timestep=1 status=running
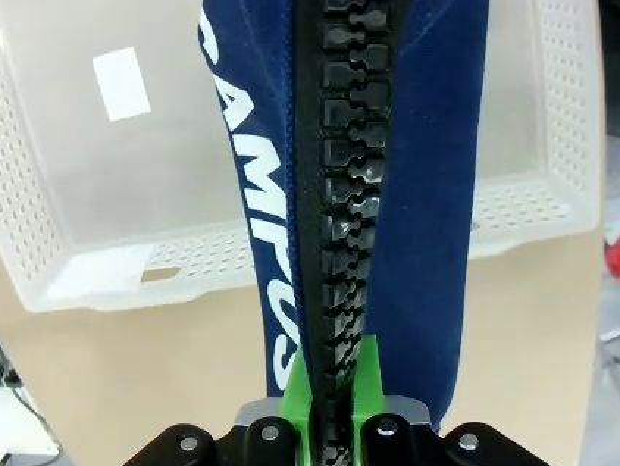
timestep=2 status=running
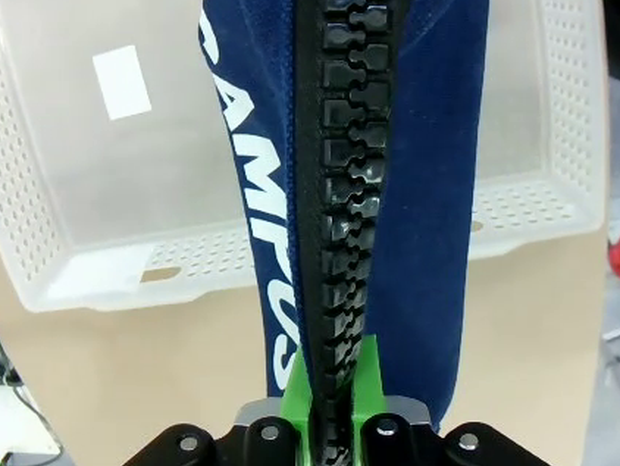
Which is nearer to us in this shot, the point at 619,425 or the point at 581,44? It's the point at 581,44.
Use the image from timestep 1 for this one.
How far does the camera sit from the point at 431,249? The point at 431,249 sits about 5.4 inches away.
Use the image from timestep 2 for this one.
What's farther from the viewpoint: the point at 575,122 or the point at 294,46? I think the point at 575,122.
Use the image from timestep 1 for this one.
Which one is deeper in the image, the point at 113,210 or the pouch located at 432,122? That would be the point at 113,210.
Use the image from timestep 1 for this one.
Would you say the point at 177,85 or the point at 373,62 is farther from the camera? The point at 177,85 is deeper.
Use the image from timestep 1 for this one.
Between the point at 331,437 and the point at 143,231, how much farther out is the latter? It's 11.8 inches farther away.
